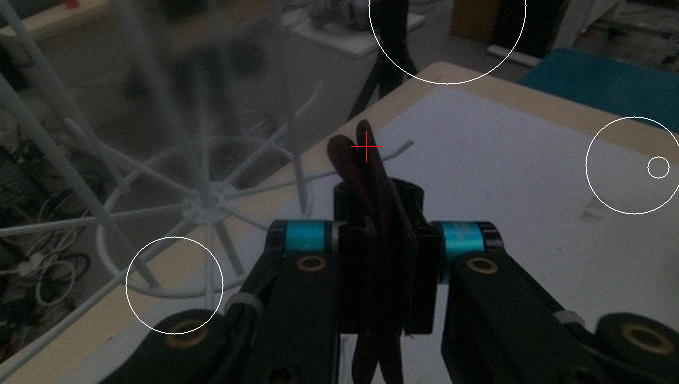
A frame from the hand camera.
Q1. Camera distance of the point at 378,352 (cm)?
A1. That's 9.1 centimetres.

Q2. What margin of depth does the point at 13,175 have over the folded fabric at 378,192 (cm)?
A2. It's 121.5 centimetres farther away.

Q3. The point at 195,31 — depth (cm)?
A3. Close to 233.6 centimetres.

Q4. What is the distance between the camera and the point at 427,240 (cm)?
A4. Estimated at 8.0 centimetres.

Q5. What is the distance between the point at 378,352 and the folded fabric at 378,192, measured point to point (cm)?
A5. They're about 4.2 centimetres apart.

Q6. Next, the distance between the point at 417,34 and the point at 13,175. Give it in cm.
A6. Estimated: 220.0 centimetres.

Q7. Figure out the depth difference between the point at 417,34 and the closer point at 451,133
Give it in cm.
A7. 175.4 centimetres.

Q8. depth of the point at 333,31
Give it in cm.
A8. About 226.8 centimetres.

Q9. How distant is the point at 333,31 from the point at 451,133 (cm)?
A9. It comes to 199.7 centimetres.

